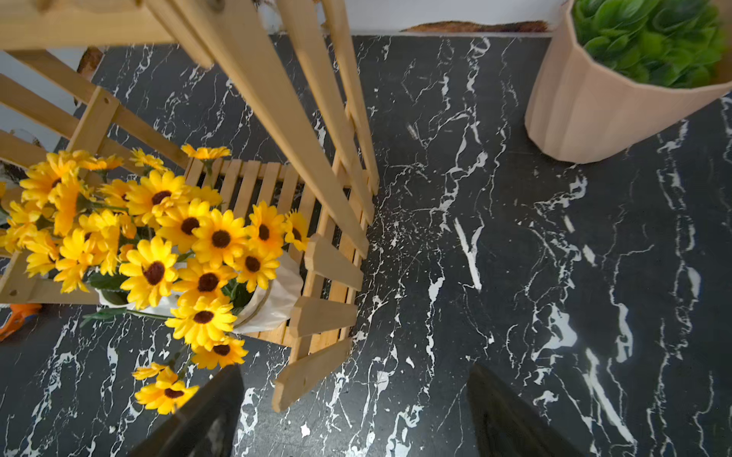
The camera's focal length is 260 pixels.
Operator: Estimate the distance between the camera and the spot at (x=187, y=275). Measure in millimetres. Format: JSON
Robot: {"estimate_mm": 159}
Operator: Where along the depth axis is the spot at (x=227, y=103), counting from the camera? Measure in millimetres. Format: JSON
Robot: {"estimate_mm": 428}
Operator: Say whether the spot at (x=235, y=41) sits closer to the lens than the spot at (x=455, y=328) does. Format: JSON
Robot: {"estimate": true}
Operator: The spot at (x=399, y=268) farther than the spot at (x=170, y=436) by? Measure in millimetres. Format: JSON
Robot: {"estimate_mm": 245}
